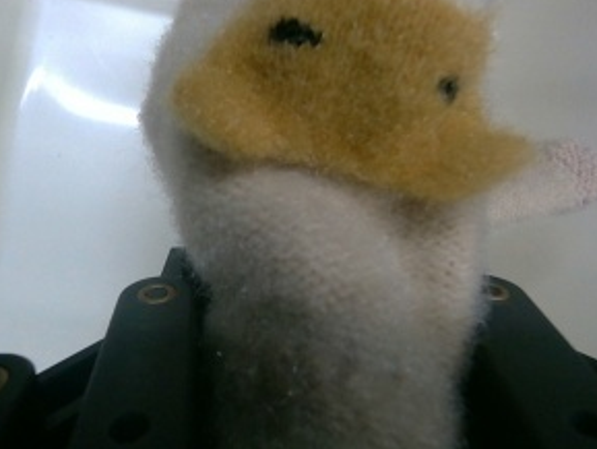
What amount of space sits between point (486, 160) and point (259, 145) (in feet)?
0.122

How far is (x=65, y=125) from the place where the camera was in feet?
0.566

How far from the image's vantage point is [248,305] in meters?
0.071

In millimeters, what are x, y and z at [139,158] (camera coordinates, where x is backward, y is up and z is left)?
(-180, 27, 65)

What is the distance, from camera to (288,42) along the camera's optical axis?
73 mm

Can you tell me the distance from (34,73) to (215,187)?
143mm

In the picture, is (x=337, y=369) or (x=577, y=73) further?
(x=577, y=73)

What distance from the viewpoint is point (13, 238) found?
160mm

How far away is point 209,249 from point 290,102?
2.8cm

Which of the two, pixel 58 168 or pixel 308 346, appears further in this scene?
pixel 58 168

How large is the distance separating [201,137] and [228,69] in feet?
0.039

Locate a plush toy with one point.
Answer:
(346, 224)

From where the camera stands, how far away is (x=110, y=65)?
0.182 metres

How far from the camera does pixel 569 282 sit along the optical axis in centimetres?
24.0

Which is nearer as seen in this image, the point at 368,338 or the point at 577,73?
the point at 368,338

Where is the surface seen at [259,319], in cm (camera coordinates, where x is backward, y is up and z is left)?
(-6.9, -1.5, 0.6)

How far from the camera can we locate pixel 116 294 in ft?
0.558

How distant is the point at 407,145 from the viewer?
7.4cm
